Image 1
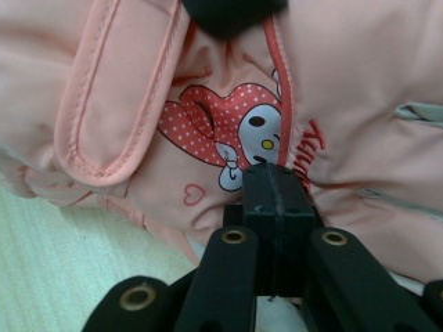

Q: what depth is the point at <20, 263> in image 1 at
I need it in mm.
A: 137 mm
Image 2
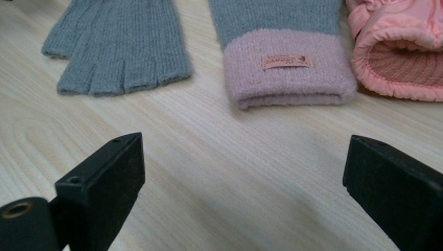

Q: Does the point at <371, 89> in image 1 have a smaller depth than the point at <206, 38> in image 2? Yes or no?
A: yes
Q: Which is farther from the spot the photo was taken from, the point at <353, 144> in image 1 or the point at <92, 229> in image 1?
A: the point at <92, 229> in image 1
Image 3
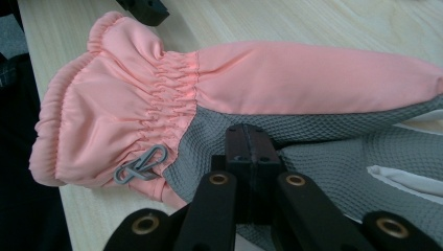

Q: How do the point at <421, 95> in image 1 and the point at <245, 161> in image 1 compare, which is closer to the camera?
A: the point at <421, 95> in image 1
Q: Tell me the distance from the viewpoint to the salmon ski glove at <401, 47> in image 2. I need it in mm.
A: 123 mm
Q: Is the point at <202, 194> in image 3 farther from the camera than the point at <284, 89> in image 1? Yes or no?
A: no
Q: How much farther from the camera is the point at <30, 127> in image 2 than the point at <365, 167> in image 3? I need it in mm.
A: 53 mm
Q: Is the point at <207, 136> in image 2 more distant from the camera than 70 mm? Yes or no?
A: yes
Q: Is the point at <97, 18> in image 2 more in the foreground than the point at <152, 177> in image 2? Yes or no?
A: no
